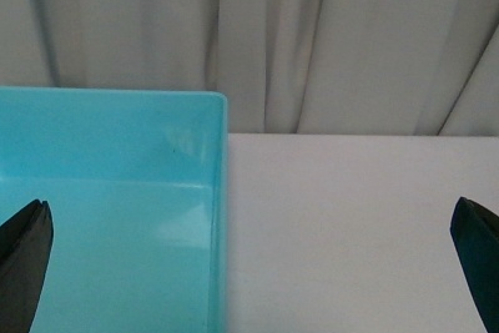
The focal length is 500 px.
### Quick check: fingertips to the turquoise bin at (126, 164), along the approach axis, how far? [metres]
0.303 m

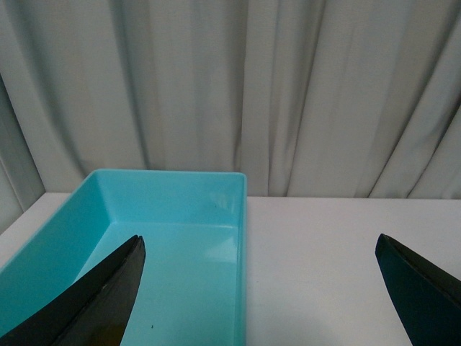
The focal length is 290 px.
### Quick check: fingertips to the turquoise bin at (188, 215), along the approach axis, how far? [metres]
0.305 m

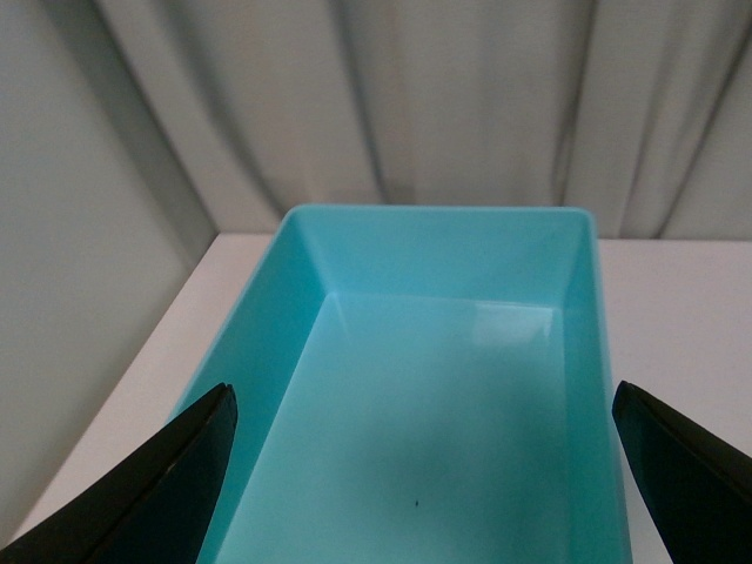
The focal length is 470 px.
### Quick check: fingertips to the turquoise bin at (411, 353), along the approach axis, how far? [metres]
0.239 m

